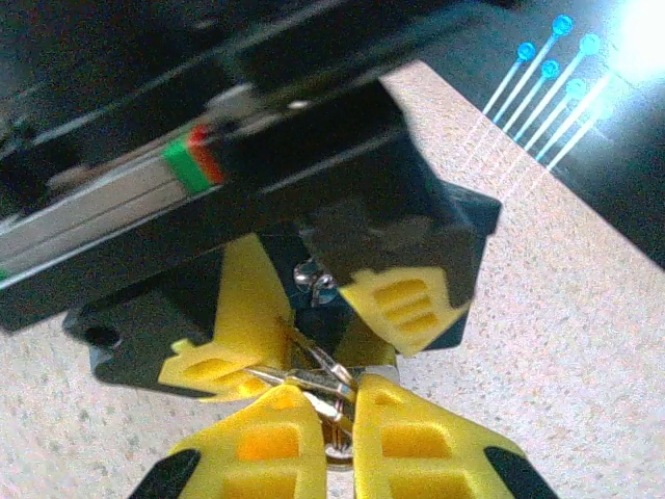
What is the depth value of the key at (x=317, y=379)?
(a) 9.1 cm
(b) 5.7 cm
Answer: (a)
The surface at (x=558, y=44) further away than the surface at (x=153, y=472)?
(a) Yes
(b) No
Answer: (a)
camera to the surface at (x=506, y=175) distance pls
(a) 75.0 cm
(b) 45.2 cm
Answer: (b)
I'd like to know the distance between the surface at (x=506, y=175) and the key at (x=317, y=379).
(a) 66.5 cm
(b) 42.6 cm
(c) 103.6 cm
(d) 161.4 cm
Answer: (b)
